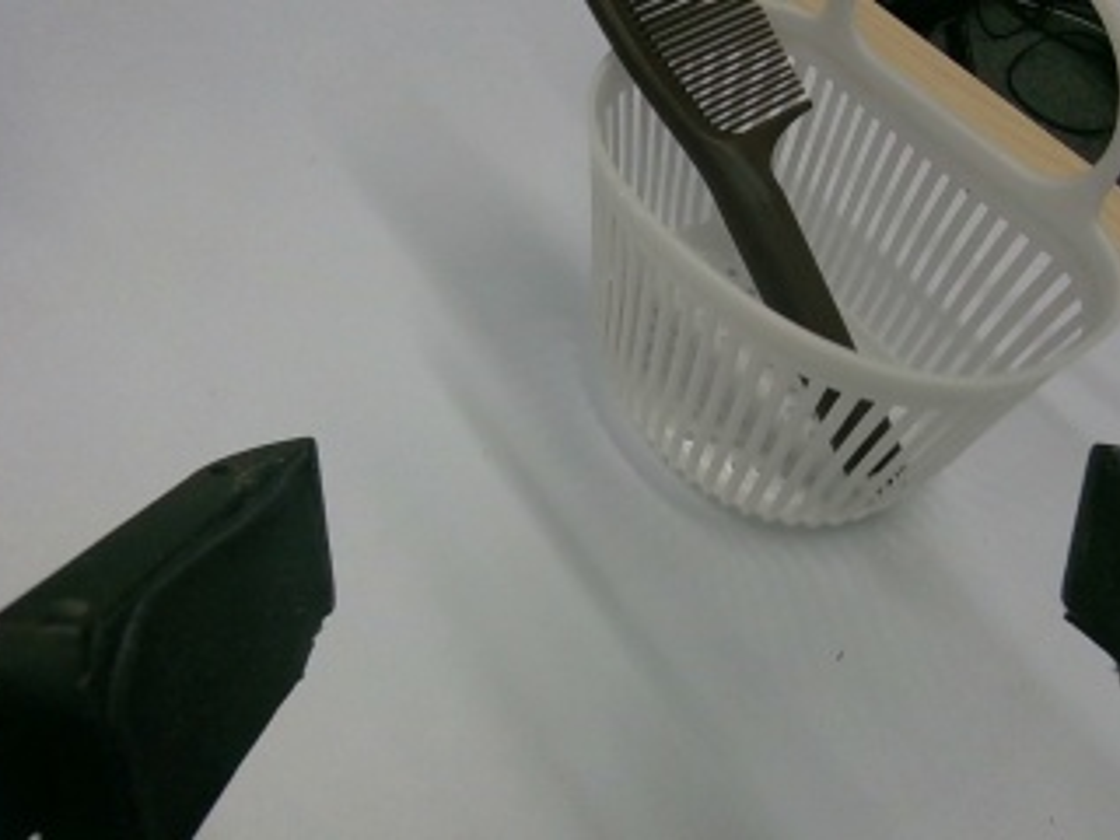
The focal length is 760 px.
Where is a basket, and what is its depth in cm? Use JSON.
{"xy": [806, 428], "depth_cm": 18.5}
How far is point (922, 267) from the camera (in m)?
0.228
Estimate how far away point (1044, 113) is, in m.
1.451
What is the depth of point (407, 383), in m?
0.254
